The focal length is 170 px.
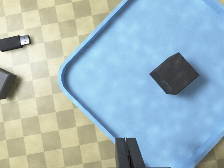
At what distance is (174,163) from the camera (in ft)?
0.71

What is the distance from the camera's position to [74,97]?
0.21 metres

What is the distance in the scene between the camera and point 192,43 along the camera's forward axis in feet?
0.72

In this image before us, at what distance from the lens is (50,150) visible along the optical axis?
0.716 ft

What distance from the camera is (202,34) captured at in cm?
22.1

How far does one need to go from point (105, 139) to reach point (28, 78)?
0.428 ft

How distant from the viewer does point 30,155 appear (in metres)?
0.22

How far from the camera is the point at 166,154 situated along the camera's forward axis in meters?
0.22

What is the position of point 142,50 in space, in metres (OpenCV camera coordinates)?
(0.039, -0.045, 0.219)

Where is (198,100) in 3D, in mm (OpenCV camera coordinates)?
(110, 20, 219)

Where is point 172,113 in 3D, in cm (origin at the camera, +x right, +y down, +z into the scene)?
(7.7, 3.8, 21.8)

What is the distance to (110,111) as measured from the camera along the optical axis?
0.22 meters

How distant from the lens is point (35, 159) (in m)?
0.22
